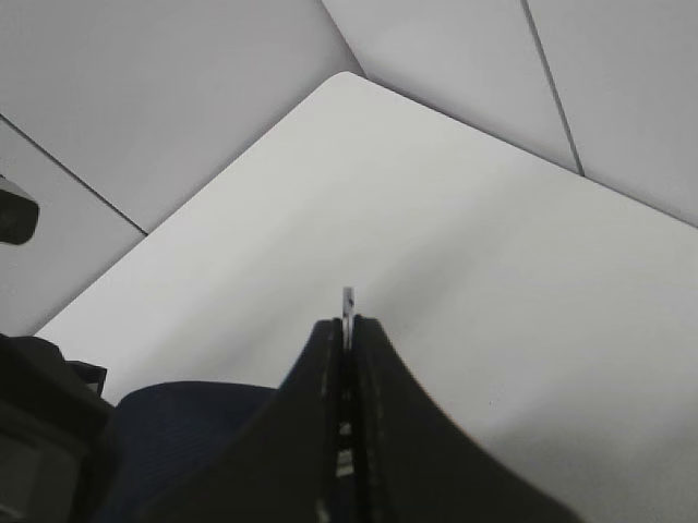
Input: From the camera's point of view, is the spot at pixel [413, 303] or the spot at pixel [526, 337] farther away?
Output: spot at pixel [413, 303]
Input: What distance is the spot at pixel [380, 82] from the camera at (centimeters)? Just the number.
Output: 67.8
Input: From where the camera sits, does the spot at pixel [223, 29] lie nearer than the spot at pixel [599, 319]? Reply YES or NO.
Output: NO.
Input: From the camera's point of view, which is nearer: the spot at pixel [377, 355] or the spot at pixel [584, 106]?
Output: spot at pixel [377, 355]
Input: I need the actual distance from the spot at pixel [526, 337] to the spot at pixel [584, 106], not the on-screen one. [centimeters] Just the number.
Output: 14.4
